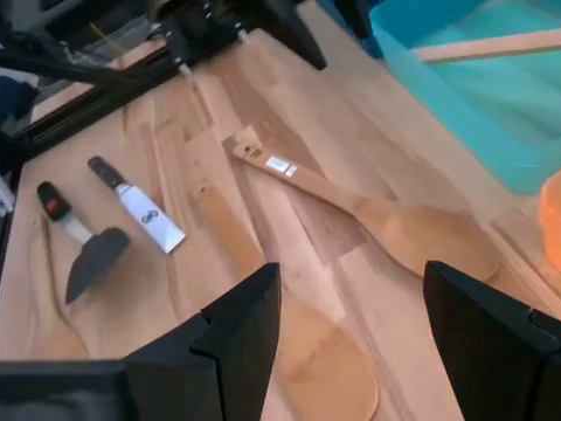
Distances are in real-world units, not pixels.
> So how far is the spot at pixel (236, 193) from the spot at pixel (540, 168)?
28.6 centimetres
> Can you tell how far the spot at pixel (166, 47) is from the camera?
64.9 centimetres
> Is the spot at pixel (393, 50) set back farther from the camera than the spot at pixel (102, 235)?
No
> Distance between the spot at pixel (241, 207) and the spot at pixel (534, 165) please
27.1 centimetres
> how far between the spot at pixel (393, 50) and the spot at pixel (166, 47)
42.3 centimetres
> Quick one: the spot at pixel (540, 168) nearer the lens than the spot at pixel (241, 207)?
Yes
